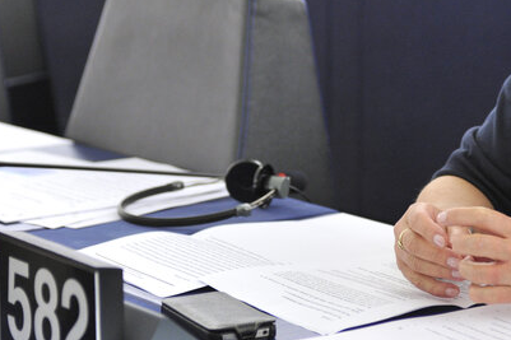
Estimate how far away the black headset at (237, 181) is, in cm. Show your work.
Opposite edges: (128, 222), (296, 173)
Real size ≈ 16.6 cm
Size in the image = √((296 - 128)² + (222 - 173)²) = 175 px
Focal length ≈ 2280 px
Depth = focal length × real size / size in the image = 2280 × 16.6 / 175 = 216.3 cm
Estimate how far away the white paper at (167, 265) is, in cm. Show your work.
Opposite edges: (97, 259), (272, 260)
Real size ≈ 15.3 cm
Size in the image = √((272 - 97)² + (260 - 259)²) = 175 px
Depth = focal length × real size / size in the image = 2280 × 15.3 / 175 = 199.3 cm
